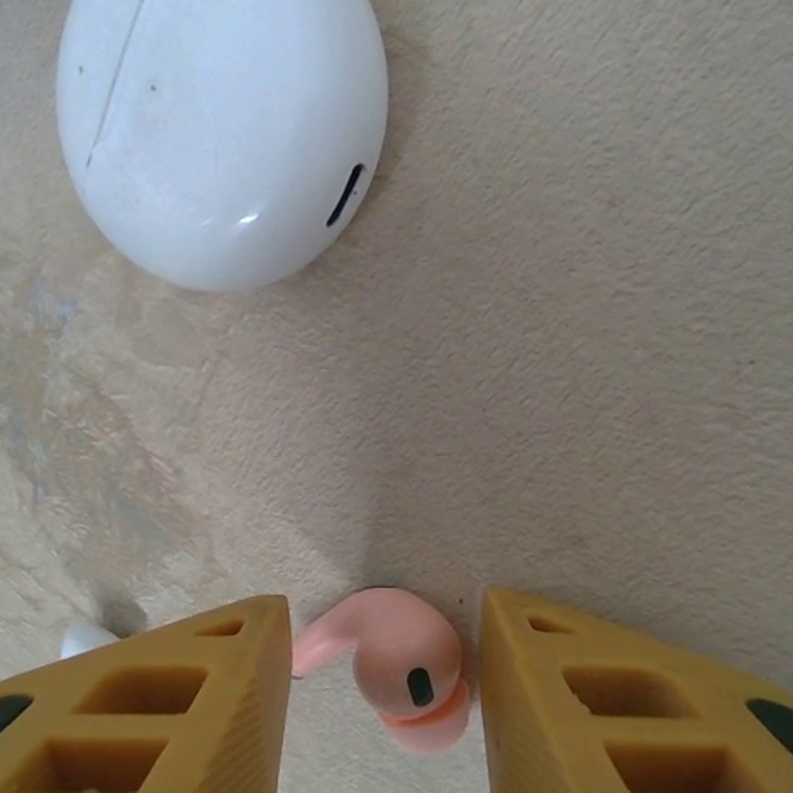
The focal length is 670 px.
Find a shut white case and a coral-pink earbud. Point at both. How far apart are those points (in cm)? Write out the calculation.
Shut white case: at (221, 124), depth ≈ 8.0 cm
Coral-pink earbud: at (405, 658), depth ≈ 9.1 cm
Offset in the image plane ≈ 7.2 cm
Depth offset = 9.1 - 8.0 = 1.1 cm
Total distance = √(offset in the image plane² + depth offset²) = √(7.2² + 1.1²) = 7.3 cm
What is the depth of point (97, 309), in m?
0.126
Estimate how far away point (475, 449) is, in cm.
9.2
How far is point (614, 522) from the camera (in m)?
0.084
